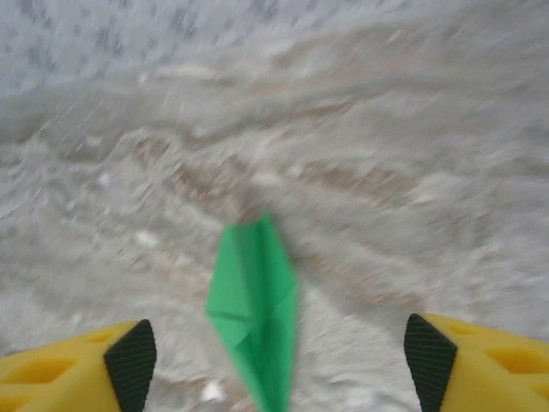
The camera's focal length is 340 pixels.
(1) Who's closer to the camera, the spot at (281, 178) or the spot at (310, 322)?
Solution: The spot at (310, 322)
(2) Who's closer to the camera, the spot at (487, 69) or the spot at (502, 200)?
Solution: The spot at (502, 200)
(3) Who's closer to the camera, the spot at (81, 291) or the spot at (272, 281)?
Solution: The spot at (272, 281)
